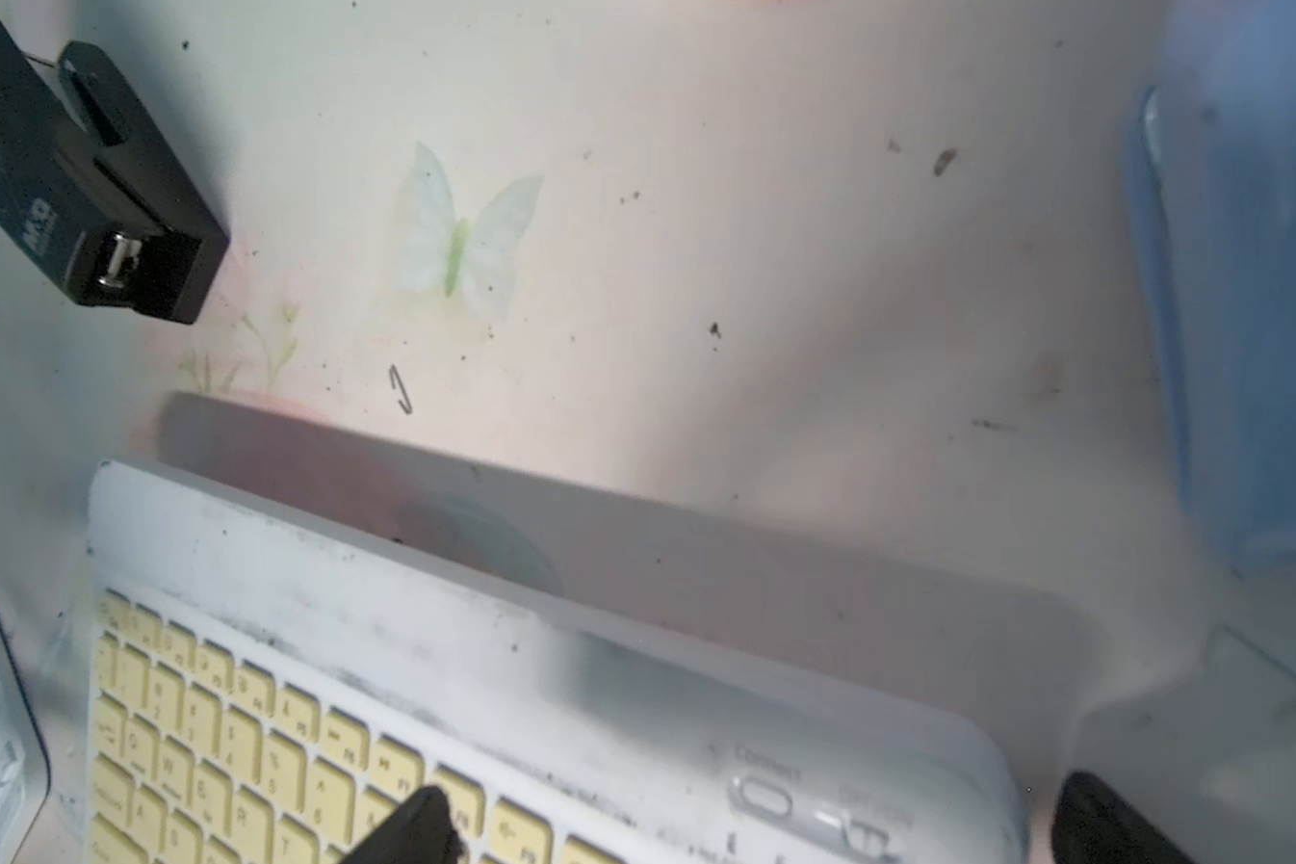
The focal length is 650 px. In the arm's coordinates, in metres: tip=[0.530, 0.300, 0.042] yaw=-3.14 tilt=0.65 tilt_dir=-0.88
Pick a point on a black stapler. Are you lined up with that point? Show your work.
Black stapler: at (65, 161)
Spot straight below the gripper: (756, 790)
Gap right in the picture ≈ -0.189 m
Gap up in the picture ≈ 0.118 m
Picture right, in the arm's axes = (cos(yaw), sin(yaw)) = (cos(-3.14), sin(-3.14)) = (-1.000, -0.002)
Picture up, in the arm's axes = (-sin(yaw), cos(yaw)) = (0.002, -1.000)
Move = gap right × picture right + gap up × picture up = -0.189 × (-1.000, -0.002) + 0.118 × (0.002, -1.000) = (0.189, -0.118) m
New position = tip + move = (0.530, 0.300) + (0.189, -0.118) = (0.719, 0.182) m
Distance to move = √(0.189² + (-0.118)²) = 0.223 m
Lined up (within 0.02 m)? 0.223 ≥ 0.02, so no
